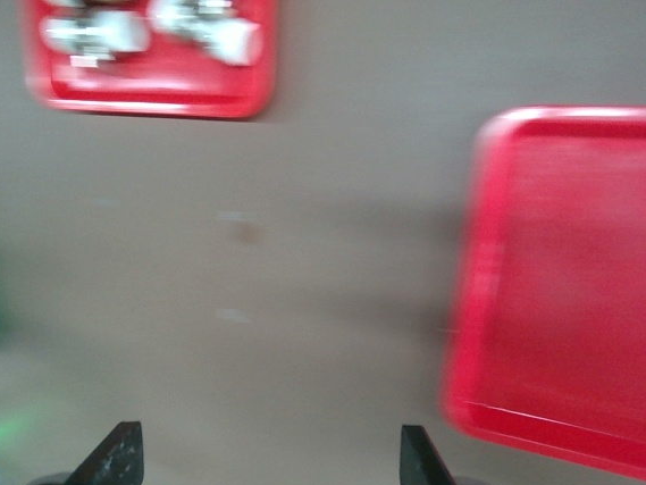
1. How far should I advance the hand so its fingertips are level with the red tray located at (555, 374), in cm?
27.7cm
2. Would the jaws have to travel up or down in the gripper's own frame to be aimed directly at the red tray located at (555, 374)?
down
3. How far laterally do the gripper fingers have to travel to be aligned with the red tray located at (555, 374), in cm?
27.2cm to the right
